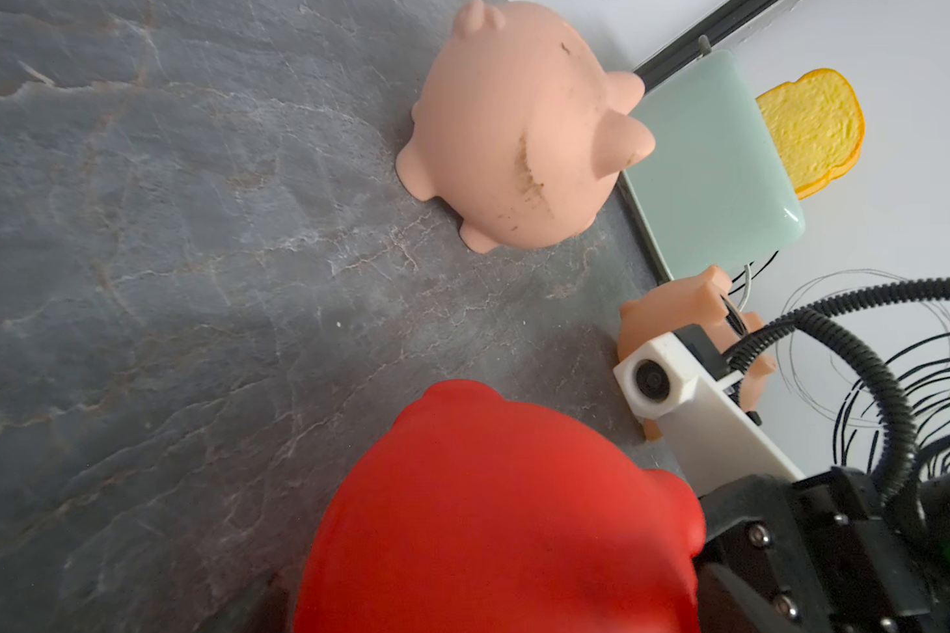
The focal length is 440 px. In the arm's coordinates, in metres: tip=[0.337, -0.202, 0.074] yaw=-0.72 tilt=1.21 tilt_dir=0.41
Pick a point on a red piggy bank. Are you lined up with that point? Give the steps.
Red piggy bank: pixel (496, 563)
Going straight down, the gripper lands at: (489, 576)
Gap right in the image: about -0.011 m
Gap up in the image: about 0.001 m
Image right, in the arm's axes = (cos(yaw), sin(yaw)) = (cos(-0.72), sin(-0.72)) = (0.752, -0.659)
Image up, in the arm's axes = (-sin(yaw), cos(yaw)) = (0.659, 0.752)
Move = gap right * image right + gap up * image up = -0.011 * (0.752, -0.659) + 0.001 * (0.659, 0.752) = (-0.008, 0.008) m
New position = tip + move = (0.337, -0.202) + (-0.008, 0.008) = (0.329, -0.194) m
Distance to move = sqrt((-0.008)^2 + 0.008^2) = 0.011 m
Lined up (within 0.02 m)? 0.011 < 0.02, so yes
